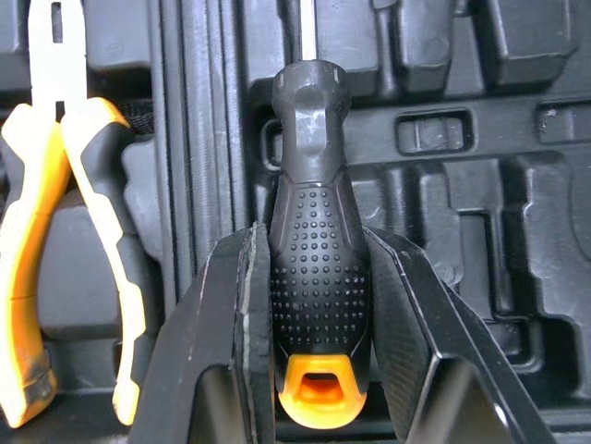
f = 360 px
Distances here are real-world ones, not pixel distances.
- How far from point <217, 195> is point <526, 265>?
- 91 mm
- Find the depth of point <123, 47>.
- 116 mm
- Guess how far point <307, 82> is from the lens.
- 86 mm
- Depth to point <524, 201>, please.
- 105 mm
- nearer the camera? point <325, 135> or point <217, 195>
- Point <325, 135>
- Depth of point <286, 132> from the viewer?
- 87 mm
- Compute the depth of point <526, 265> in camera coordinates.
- 103 mm
